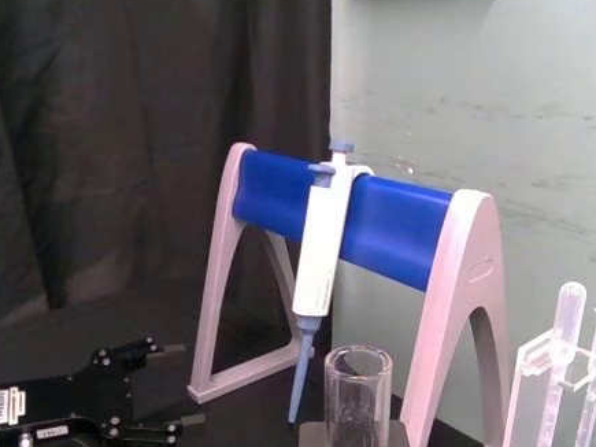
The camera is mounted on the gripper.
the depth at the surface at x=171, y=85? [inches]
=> 32.5
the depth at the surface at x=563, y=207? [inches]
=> 27.2
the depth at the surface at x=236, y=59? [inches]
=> 33.6
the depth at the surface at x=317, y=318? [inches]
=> 16.7
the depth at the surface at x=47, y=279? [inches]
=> 31.3
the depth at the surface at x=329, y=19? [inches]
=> 34.6
